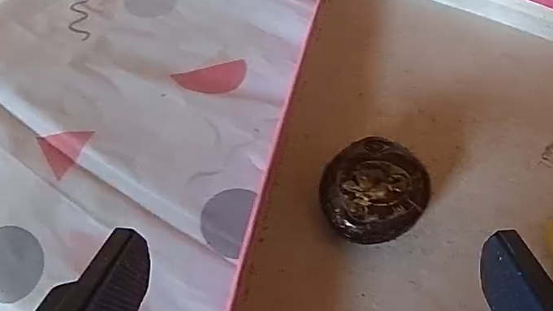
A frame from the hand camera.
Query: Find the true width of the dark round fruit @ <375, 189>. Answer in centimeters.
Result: 4.3 cm
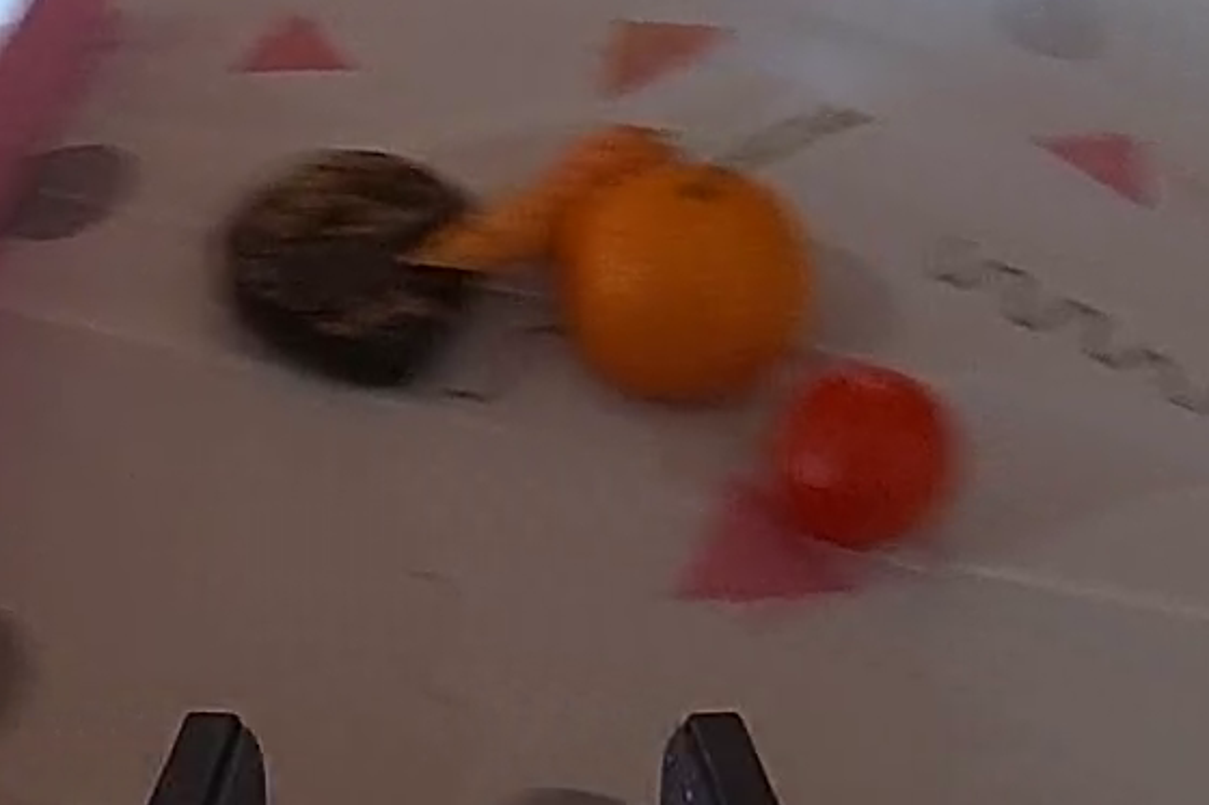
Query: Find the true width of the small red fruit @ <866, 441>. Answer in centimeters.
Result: 2.8 cm
